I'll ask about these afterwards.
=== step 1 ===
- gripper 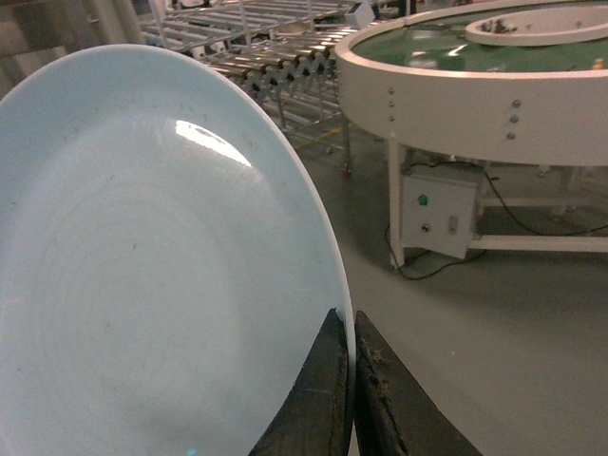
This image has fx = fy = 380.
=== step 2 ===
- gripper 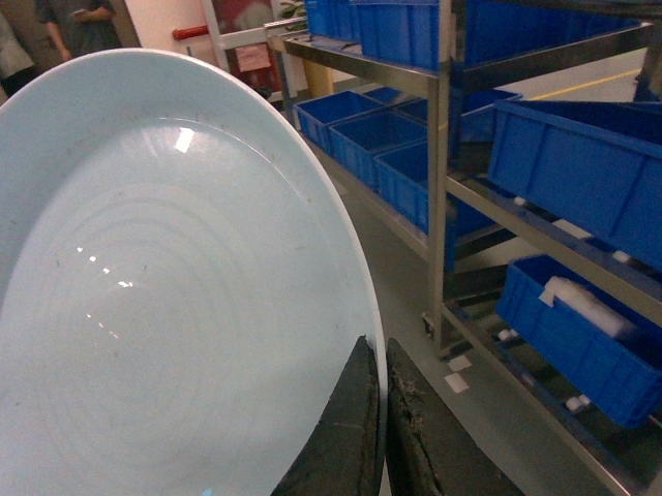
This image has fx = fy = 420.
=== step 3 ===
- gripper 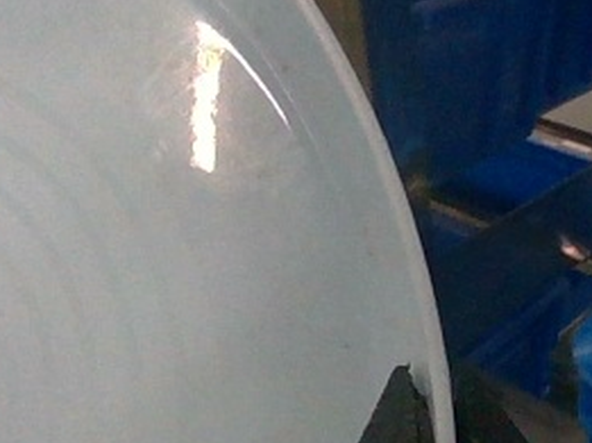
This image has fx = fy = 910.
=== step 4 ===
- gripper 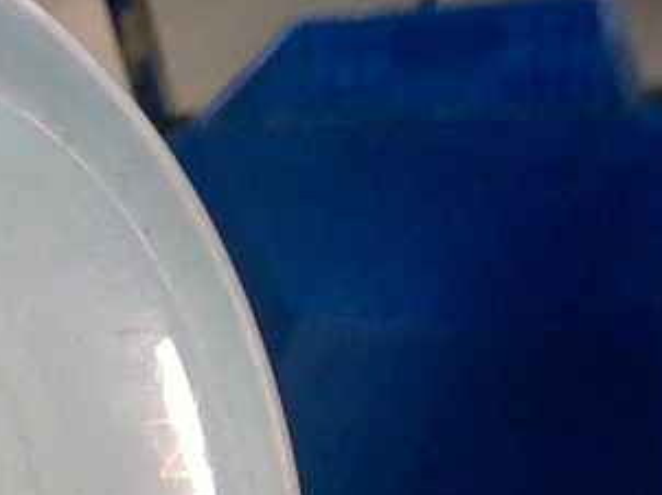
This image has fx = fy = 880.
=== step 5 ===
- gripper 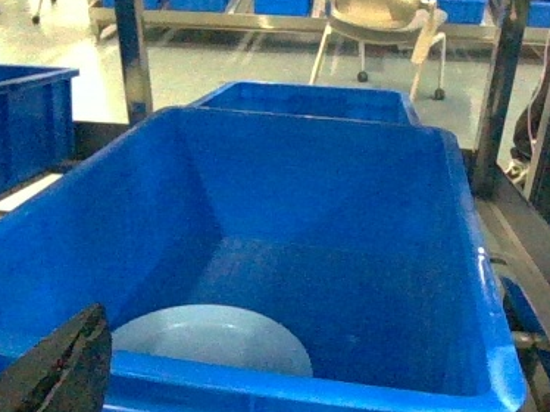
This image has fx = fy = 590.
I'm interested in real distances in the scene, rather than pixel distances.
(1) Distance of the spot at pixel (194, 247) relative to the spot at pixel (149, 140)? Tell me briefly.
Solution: Somewhere around 16 centimetres.
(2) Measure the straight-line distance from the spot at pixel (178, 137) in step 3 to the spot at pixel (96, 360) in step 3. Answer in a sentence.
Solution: The distance is about 3 centimetres.
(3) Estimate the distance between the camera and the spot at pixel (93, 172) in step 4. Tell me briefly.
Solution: About 10 centimetres from the camera.
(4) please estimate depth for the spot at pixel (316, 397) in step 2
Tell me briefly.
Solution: 11 centimetres or so.
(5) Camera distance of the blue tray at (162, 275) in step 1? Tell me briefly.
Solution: Roughly 13 centimetres.
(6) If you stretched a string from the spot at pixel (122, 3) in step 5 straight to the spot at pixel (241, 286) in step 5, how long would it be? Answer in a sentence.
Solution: That's roughly 62 centimetres.
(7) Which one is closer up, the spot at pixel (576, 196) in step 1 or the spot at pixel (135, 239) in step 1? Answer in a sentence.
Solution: The spot at pixel (135, 239) in step 1 sits closer.
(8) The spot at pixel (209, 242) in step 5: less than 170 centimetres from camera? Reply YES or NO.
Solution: YES
